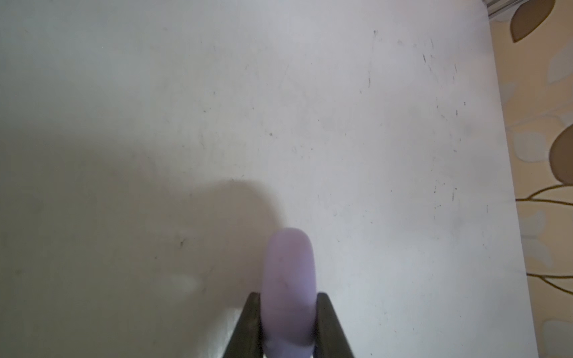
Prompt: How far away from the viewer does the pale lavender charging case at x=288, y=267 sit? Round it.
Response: 3 inches

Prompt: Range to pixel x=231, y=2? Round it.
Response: 5 inches

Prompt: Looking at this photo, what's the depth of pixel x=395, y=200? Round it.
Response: 7 inches

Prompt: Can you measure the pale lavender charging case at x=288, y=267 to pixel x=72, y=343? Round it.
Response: 3 inches

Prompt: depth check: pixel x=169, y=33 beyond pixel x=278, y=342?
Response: yes

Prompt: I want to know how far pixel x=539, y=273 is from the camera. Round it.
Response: 17 inches

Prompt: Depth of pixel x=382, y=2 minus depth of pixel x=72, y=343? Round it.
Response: 6 inches

